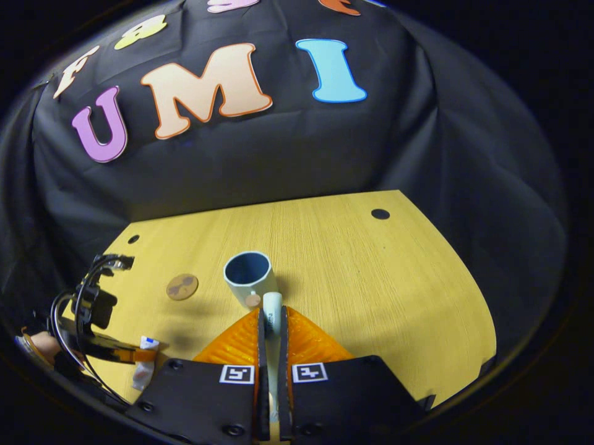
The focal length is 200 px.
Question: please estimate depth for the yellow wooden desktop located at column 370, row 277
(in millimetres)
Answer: 353 millimetres.

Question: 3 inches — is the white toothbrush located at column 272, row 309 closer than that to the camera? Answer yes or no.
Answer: No.

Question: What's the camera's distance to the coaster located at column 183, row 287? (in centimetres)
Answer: 36.4 centimetres.

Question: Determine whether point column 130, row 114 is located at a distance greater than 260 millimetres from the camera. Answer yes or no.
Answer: Yes.

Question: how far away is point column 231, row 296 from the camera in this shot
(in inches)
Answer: 13.7 inches.

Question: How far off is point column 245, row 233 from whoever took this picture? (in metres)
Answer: 0.530 metres.

